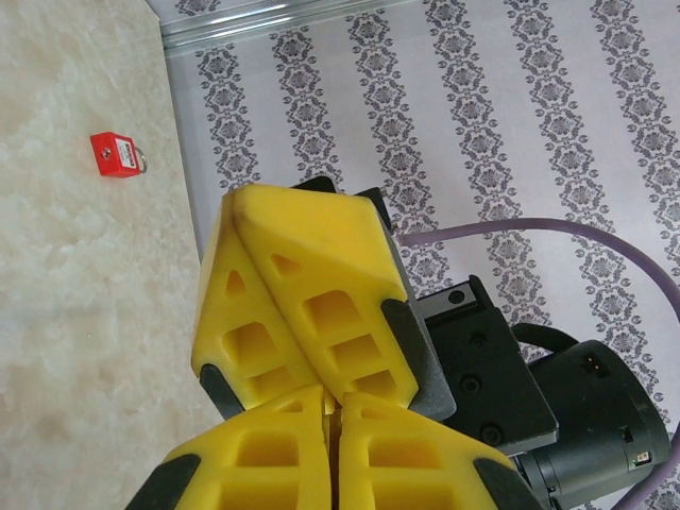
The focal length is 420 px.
Q: When you look at this photo, can you tell me which of the two, point (61, 128) or the patterned side wall near (446, 128), is positioned farther away from the camera that took it? Reply in plain English.
A: The patterned side wall near (446, 128) lies farther out.
Q: Which is more close to camera, point (45, 240) or the key near (328, 405)? Reply in plain English.
A: The key near (328, 405) is nearer the lens.
Q: From the camera's point of view, is point (364, 259) or point (102, 78) farther away? Reply in plain English.
A: Point (102, 78) is more distant.
